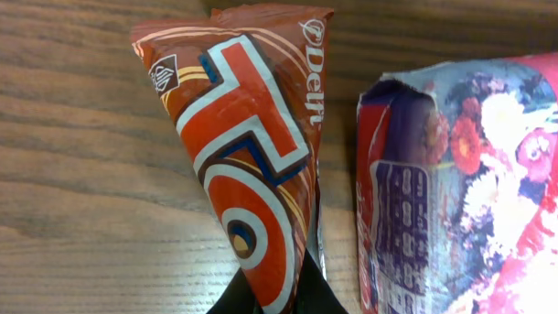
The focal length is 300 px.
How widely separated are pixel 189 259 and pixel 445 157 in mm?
108

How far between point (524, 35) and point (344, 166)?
3.99 inches

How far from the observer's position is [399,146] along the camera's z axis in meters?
0.09

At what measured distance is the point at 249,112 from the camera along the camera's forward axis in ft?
0.21

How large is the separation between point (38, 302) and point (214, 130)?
0.421 feet

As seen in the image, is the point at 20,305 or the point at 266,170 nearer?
the point at 266,170

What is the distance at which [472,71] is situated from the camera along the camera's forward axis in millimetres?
83

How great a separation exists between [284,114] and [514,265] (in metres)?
0.08

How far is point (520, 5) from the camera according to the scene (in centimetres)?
13.2

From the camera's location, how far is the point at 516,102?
0.08 m

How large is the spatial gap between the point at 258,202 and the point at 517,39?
0.15 metres

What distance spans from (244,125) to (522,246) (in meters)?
0.08

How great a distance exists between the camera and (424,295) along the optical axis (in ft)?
0.28

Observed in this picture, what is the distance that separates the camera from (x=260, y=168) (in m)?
0.06

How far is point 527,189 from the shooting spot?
3.13 inches

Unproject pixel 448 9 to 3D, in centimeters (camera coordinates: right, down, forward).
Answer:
(7.4, -6.5, 12.9)

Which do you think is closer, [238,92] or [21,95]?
[238,92]

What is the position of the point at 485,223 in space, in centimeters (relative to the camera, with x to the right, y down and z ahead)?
(5.6, 1.8, 8.1)

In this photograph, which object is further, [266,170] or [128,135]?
[128,135]

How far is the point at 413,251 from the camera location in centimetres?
8.6

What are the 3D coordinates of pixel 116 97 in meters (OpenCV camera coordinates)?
(-0.066, -0.024, 0.120)
